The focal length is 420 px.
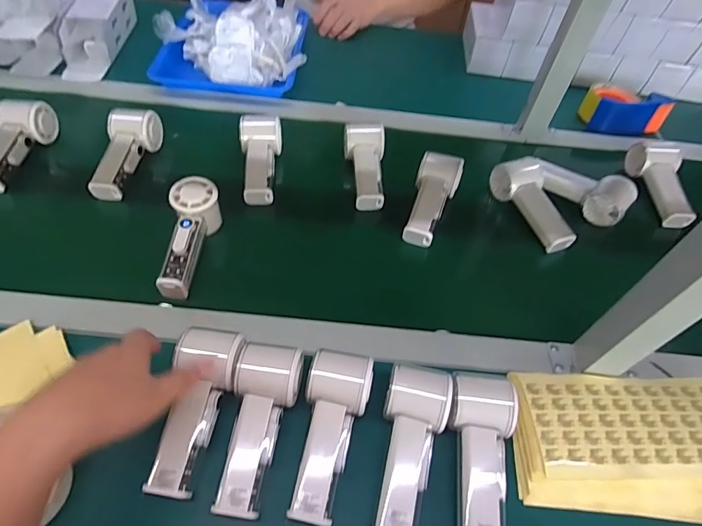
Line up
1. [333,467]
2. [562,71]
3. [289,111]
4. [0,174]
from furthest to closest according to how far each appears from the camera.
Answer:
[289,111]
[562,71]
[0,174]
[333,467]

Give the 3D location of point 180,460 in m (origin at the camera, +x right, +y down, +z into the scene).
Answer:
(-0.151, 0.175, 0.370)

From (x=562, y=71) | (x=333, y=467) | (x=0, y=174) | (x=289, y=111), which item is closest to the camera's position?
(x=333, y=467)

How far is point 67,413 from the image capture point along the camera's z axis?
272 millimetres

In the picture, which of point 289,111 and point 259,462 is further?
point 289,111

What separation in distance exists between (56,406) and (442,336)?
1.268 ft

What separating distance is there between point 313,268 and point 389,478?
0.300m

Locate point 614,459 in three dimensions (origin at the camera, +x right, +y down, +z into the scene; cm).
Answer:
(25.1, 18.7, 39.7)

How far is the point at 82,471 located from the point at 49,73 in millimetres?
725

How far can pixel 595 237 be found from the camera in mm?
657

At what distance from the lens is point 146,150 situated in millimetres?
645

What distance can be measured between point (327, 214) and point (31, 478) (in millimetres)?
453

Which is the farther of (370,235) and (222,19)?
(222,19)

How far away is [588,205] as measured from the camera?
0.628m

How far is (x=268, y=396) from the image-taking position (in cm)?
39.8

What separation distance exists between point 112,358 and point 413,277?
1.204 feet

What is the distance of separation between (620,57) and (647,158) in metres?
0.279

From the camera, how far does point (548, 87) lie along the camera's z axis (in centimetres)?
67.4

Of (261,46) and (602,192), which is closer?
(602,192)

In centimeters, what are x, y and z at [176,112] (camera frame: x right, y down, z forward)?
(-27.8, -23.9, 68.3)

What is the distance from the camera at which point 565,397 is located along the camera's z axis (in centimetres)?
43.3

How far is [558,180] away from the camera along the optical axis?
639 mm

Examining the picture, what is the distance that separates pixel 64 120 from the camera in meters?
0.778
